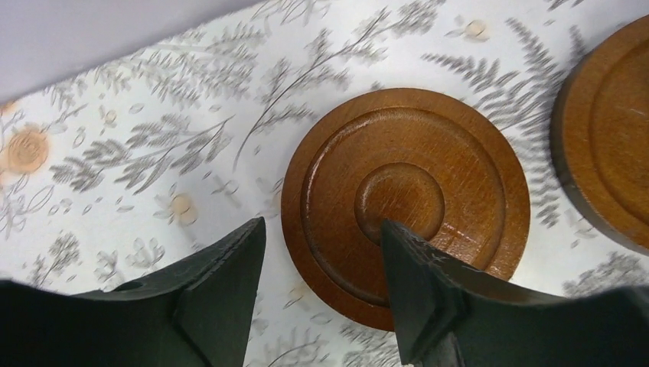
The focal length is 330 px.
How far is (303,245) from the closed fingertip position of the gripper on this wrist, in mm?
13

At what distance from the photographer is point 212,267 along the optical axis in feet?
0.284

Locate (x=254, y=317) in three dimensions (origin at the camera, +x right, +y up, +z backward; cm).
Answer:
(-3.6, -6.5, -16.4)

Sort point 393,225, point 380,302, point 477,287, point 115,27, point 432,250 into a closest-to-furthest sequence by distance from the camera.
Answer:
1. point 477,287
2. point 432,250
3. point 393,225
4. point 380,302
5. point 115,27

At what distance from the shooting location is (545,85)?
0.153 meters

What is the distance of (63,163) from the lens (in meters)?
0.188

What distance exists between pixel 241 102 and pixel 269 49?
1.26 inches

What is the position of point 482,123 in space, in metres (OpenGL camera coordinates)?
(0.069, 0.028, -0.145)

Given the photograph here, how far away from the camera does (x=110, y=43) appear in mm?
183

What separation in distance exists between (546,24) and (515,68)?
0.025 meters

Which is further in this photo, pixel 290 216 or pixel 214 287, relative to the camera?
pixel 290 216

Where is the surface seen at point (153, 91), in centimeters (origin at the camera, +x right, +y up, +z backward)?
(-9.6, 5.3, -18.3)

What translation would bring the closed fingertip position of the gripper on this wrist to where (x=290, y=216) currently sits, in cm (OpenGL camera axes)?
(-1.5, 0.5, -0.6)

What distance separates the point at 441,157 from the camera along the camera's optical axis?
0.489 feet

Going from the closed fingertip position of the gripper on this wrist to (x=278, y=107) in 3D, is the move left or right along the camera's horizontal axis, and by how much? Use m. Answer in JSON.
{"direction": "left", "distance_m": 0.023}

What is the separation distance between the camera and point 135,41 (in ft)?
0.606

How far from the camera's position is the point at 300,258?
154 millimetres

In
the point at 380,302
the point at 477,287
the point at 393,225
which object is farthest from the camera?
the point at 380,302

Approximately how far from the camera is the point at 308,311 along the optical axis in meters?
0.160

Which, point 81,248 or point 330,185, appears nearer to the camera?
point 330,185

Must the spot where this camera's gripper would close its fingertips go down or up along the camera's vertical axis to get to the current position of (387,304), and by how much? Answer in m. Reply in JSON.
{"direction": "down", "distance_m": 0.035}

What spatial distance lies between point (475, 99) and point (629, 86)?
2.41 inches

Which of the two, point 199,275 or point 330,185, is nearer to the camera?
point 199,275

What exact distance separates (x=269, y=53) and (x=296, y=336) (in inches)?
5.73

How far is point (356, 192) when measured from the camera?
6.05 inches

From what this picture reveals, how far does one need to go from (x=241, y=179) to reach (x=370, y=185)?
0.067m

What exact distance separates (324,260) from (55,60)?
0.189 meters
